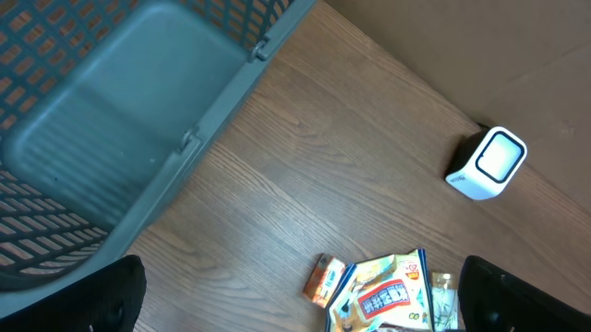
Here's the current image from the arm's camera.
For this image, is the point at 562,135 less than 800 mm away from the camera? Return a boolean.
True
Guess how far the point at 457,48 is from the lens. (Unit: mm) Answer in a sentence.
The depth of the point at 457,48 is 553 mm.
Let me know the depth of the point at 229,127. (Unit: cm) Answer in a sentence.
The point at 229,127 sits 52.4 cm from the camera.
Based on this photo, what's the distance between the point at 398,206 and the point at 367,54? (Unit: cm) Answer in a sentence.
In the real scene, the point at 398,206 and the point at 367,54 are separated by 31.7 cm, point to point.
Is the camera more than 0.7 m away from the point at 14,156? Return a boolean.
False
